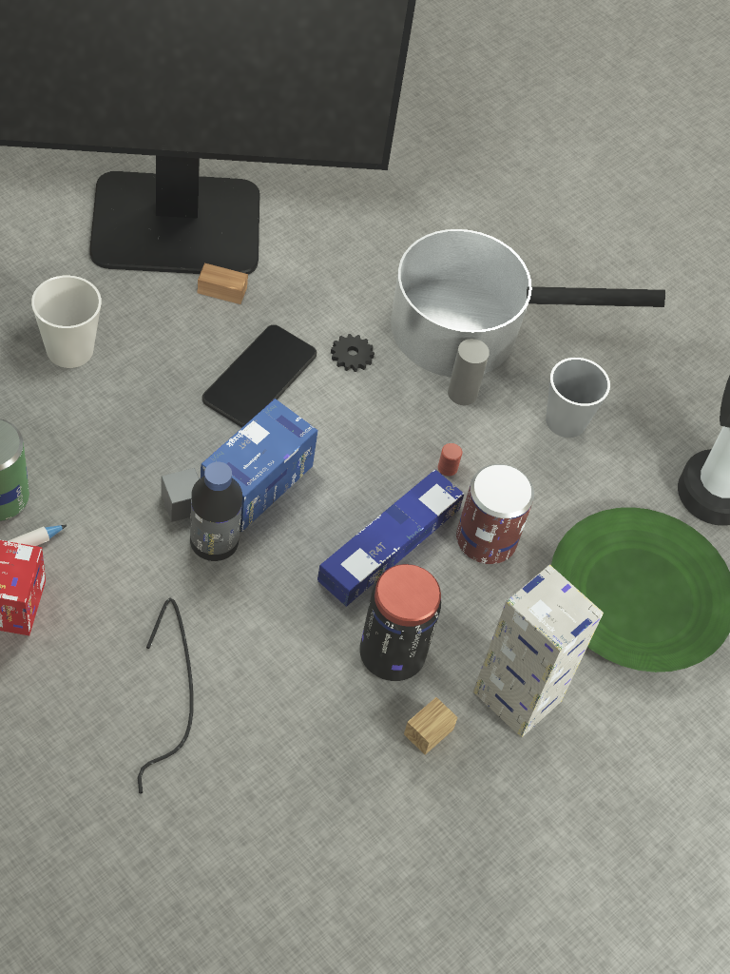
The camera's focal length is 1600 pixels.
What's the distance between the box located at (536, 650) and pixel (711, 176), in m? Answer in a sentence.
Taking depth into account, the box located at (536, 650) and pixel (711, 176) are 0.96 meters apart.
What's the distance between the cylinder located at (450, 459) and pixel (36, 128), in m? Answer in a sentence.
Taking depth into account, the cylinder located at (450, 459) and pixel (36, 128) are 0.66 meters apart.
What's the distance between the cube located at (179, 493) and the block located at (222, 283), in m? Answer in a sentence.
Taking depth into account, the cube located at (179, 493) and the block located at (222, 283) are 0.33 meters apart.
